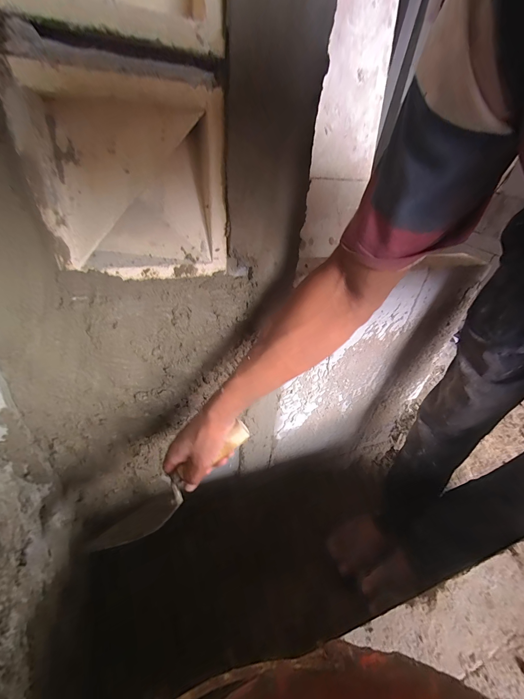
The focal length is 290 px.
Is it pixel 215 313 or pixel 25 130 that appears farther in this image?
pixel 215 313

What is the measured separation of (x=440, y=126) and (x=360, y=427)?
0.738 meters

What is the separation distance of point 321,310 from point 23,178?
322 millimetres

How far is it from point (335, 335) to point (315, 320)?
33 millimetres

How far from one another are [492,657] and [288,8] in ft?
2.343

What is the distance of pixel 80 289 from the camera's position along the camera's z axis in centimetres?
35.4

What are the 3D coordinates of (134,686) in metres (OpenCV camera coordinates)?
(-0.233, 0.623, 0.521)

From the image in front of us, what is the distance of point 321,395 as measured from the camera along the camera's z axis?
652mm

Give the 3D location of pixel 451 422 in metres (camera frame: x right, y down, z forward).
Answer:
(0.369, 0.142, 0.546)

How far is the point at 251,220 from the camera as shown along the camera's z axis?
0.361 metres

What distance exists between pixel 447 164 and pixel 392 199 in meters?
0.042

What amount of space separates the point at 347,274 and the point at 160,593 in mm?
795

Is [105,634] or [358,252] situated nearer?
[358,252]

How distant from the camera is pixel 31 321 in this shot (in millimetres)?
349

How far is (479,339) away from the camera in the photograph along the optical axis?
496 mm

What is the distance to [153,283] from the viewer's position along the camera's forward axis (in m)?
0.376

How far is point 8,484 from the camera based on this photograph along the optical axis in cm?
40.3

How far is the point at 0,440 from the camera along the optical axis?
0.383 m

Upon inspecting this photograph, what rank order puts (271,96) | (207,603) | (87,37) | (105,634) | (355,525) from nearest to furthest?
(87,37) → (271,96) → (105,634) → (207,603) → (355,525)

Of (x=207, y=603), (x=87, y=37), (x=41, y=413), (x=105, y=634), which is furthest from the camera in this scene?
(x=207, y=603)

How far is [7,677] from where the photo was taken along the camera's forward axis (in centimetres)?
31.5

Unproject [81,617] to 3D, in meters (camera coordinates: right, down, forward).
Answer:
(-0.364, 0.546, 0.579)

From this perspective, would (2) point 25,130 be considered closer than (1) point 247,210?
Yes
